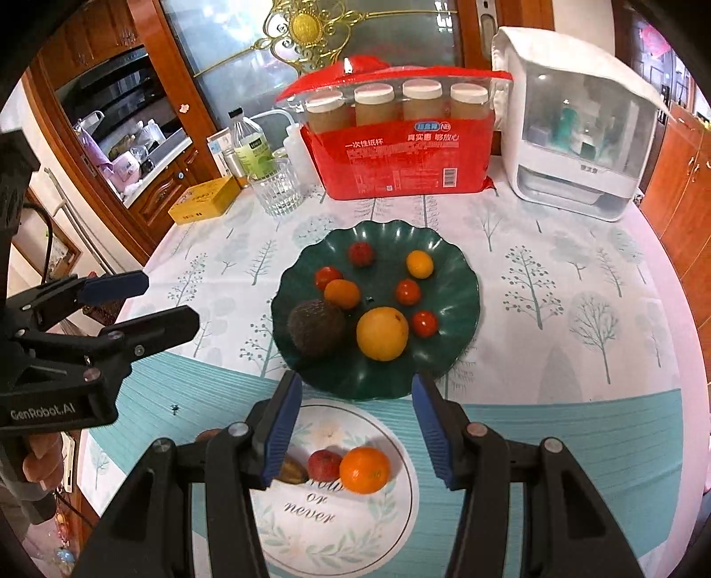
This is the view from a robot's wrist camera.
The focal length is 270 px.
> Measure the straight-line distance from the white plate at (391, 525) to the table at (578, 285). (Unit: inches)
Roughly 14.3in.
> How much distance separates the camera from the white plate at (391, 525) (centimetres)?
About 19.2cm.
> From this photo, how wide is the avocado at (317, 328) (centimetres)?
My estimate is 6.0cm.
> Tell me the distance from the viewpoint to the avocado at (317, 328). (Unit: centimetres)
26.1cm.
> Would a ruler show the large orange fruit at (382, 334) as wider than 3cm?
yes
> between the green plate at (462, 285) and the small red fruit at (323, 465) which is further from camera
The farther one is the green plate.
